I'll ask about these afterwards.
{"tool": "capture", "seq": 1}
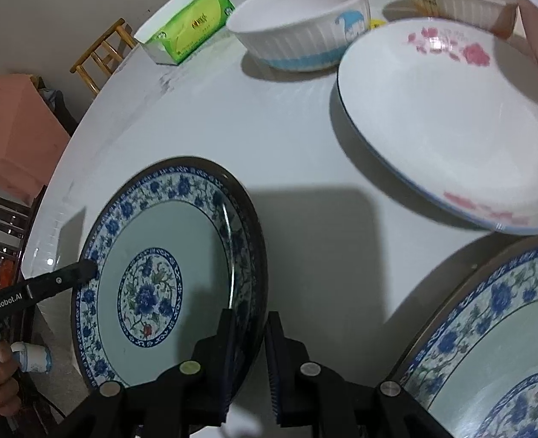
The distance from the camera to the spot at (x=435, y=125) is 0.132 metres.
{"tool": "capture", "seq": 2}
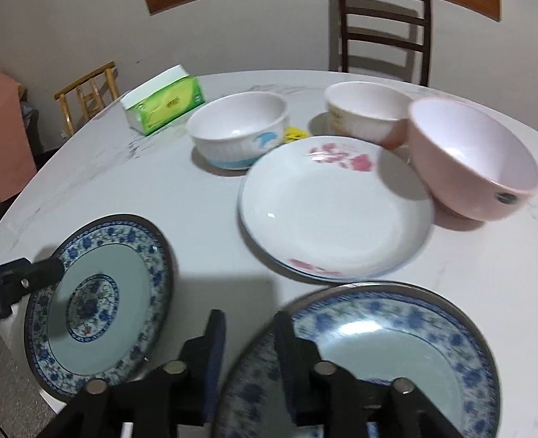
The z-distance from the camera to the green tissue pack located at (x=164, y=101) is 0.401 metres.
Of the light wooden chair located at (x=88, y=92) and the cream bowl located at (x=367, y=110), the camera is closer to the cream bowl.
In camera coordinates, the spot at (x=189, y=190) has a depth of 0.292 metres.
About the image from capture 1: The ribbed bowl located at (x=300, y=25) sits 0.130 metres from the camera.
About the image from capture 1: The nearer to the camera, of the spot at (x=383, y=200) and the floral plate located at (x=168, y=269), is the spot at (x=383, y=200).
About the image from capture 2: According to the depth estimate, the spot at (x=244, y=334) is 0.178 metres from the camera.
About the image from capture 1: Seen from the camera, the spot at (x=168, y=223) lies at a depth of 0.179 metres.
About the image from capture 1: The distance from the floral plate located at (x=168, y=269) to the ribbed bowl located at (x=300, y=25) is 0.181 metres.
